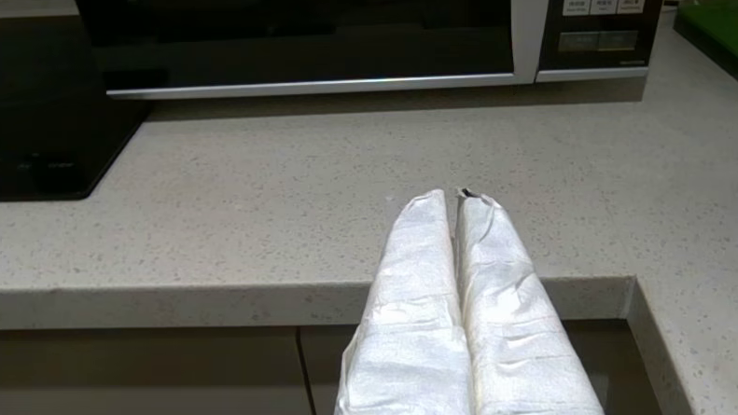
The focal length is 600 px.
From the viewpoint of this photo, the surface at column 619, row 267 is 14.0 inches away.
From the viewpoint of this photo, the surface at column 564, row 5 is 19.1 inches away.
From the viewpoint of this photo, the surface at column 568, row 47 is 19.9 inches away.
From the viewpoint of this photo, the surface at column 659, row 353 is 12.5 inches away.
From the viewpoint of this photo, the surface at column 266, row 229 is 16.0 inches away.
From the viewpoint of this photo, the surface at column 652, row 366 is 12.8 inches away.
